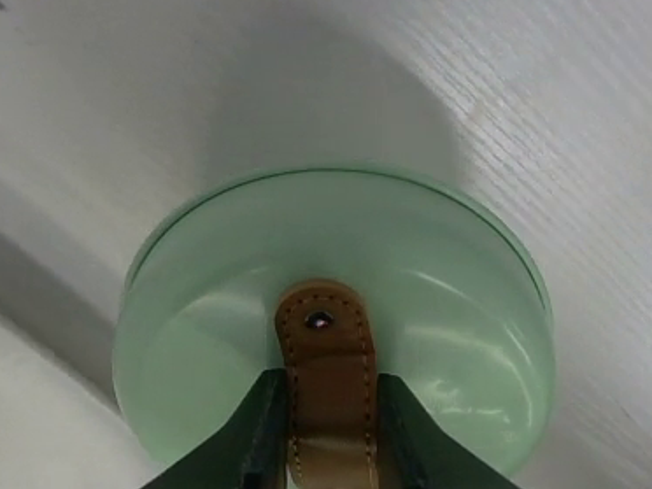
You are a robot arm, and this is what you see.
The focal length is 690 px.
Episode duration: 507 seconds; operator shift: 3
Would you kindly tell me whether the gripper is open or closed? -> Closed on the brown strap
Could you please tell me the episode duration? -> 507 seconds
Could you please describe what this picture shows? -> A dark gripper is at a brown stitched strap with a metal rivet, attached to a smooth, rounded, pale green object above a whitish surface with a faint grain.
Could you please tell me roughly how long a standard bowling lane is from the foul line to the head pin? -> About 18 metres (60 feet)
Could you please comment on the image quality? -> The image is rather dim and slightly soft, with some glossy reflections and shadows.
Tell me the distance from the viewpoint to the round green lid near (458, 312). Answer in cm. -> The round green lid near (458, 312) has a depth from the camera of 14.8 cm.
